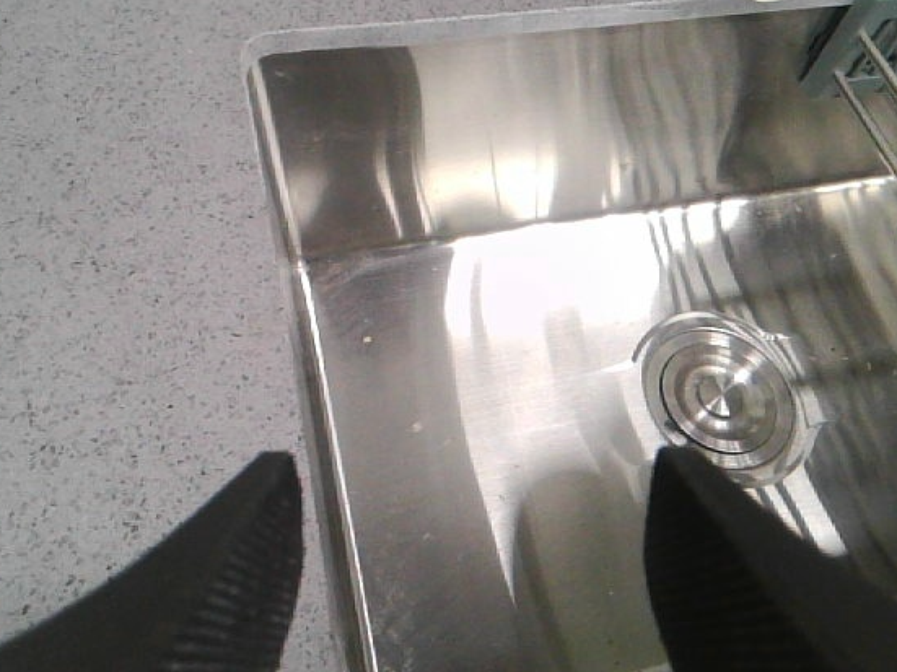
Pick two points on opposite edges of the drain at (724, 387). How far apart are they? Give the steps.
Physical span ~ 13.8 cm
Edges: (643, 340), (813, 439)
Span in the image = sqrt((813 - 643)**2 + (439 - 340)**2) = 197 px
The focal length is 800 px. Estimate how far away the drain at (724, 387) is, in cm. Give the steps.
Distance = focal length * physical span / span in the image = 800 * 13.8 / 197 = 56.0 cm
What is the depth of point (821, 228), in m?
0.669
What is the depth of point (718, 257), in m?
0.642
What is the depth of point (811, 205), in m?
0.678
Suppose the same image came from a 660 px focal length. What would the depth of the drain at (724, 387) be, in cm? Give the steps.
Distance = focal length * physical span / span in the image = 660 * 13.8 / 197 = 46.2 cm
